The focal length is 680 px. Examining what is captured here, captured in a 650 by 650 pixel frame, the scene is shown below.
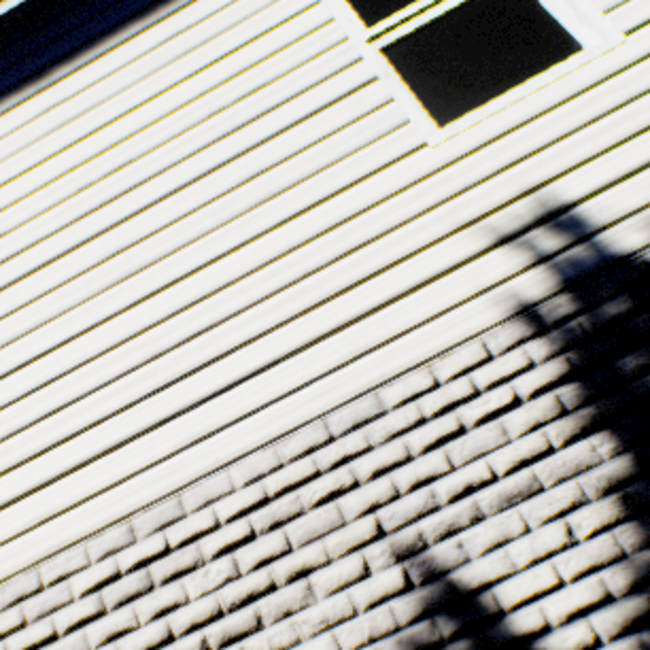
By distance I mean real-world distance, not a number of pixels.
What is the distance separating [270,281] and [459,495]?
1.35 meters

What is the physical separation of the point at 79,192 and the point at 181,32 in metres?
1.16

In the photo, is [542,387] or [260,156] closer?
[542,387]

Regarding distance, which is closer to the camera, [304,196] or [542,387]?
[542,387]

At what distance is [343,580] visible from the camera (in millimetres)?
2800

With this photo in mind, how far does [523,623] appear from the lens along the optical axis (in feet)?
8.77

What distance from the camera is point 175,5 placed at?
13.9 feet

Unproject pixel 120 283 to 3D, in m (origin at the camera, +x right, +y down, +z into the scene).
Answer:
(-1.09, -0.22, 3.52)

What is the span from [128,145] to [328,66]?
1183 millimetres

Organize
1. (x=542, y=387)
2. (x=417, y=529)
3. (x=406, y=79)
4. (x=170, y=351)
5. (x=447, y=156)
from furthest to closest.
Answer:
1. (x=406, y=79)
2. (x=447, y=156)
3. (x=170, y=351)
4. (x=542, y=387)
5. (x=417, y=529)

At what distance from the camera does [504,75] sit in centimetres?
739

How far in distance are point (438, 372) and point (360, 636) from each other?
1.18 metres

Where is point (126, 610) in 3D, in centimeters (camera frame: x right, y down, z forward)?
(-89, 128, 284)

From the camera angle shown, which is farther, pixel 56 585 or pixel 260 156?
pixel 260 156

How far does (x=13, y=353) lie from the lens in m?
3.43

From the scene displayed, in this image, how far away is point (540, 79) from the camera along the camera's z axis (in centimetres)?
364

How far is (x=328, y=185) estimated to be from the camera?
3.58 m

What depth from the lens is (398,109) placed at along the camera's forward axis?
371cm

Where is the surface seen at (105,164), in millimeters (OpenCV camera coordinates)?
(-1267, -909, 3843)

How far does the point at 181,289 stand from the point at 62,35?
2068 millimetres

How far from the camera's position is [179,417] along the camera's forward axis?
3178 millimetres

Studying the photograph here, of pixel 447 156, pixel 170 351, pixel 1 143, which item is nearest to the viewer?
pixel 170 351

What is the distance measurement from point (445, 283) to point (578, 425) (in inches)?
33.4
